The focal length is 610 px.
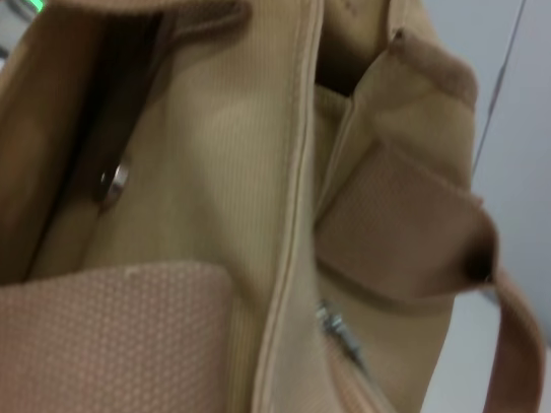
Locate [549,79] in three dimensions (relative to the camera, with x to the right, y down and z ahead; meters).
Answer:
(0.251, -0.116, 0.569)

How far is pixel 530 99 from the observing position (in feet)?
1.933

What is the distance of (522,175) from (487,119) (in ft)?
0.238

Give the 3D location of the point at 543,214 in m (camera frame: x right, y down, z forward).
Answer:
(0.253, 0.008, 0.583)

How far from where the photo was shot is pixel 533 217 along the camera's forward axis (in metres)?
0.593

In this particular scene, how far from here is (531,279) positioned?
0.599m

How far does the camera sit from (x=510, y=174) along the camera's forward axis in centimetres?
61.4

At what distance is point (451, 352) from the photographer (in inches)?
22.28

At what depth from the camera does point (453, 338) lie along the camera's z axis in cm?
58.8

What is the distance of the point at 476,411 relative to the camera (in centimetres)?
50.1

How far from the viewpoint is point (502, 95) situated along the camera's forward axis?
0.618m

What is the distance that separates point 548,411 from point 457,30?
39.6 cm

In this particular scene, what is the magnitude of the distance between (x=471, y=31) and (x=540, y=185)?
7.19 inches

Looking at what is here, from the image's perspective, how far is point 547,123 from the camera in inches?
22.59

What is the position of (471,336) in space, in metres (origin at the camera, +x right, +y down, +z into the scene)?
(0.191, 0.127, 0.597)
